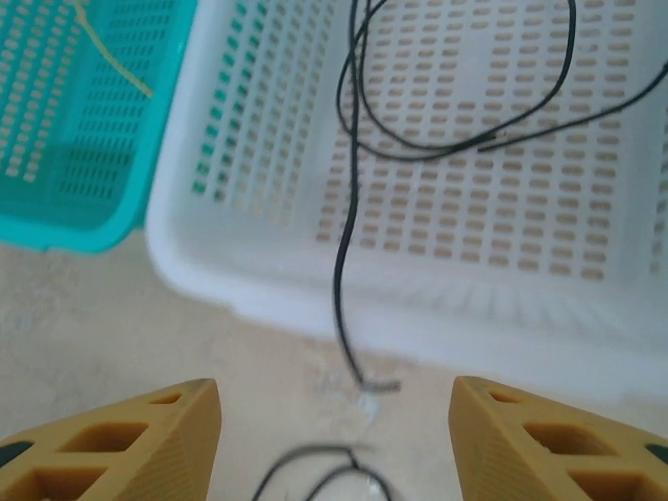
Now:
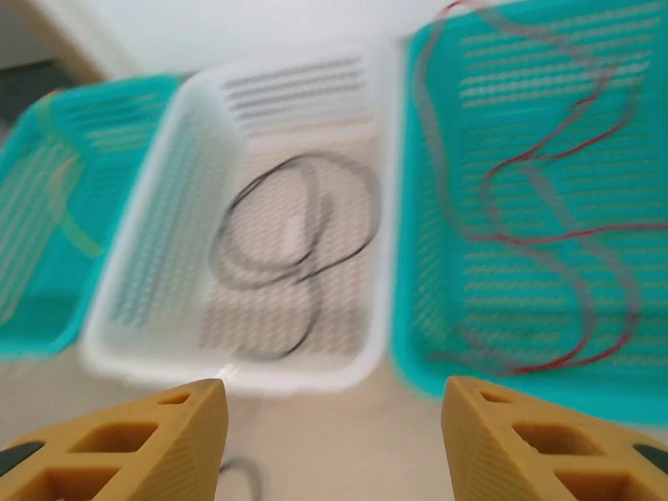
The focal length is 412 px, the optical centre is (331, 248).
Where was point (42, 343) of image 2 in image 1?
[85, 227]
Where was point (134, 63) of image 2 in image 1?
out of view
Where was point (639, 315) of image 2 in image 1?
out of view
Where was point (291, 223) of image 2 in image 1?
[474, 44]
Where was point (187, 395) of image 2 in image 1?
on the gripper
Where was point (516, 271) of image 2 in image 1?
out of view
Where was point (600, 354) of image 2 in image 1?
out of view
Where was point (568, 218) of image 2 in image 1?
out of view
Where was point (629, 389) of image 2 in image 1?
out of view
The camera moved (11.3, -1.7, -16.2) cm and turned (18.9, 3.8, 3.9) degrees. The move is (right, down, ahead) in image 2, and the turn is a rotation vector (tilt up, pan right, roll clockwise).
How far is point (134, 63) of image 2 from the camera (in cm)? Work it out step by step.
Same point in image 1: out of view, so can't triangulate
Depth by eye: about 64.2 cm
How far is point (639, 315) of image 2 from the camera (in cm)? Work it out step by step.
Same point in image 1: out of view, so can't triangulate
Depth by eye: about 32.0 cm
